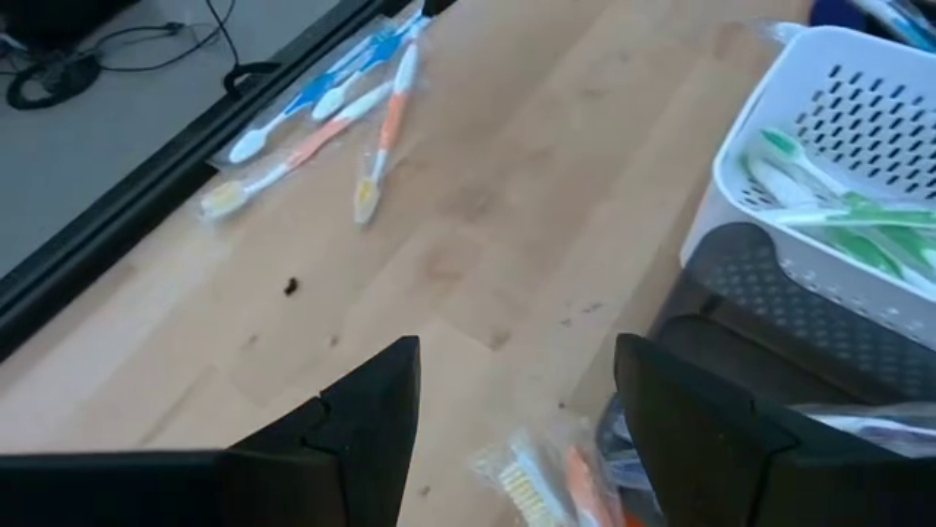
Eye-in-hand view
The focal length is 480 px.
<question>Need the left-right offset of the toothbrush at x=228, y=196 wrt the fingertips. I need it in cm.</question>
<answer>19 cm left</answer>
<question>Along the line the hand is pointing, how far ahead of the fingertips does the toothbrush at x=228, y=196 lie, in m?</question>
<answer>About 0.24 m</answer>
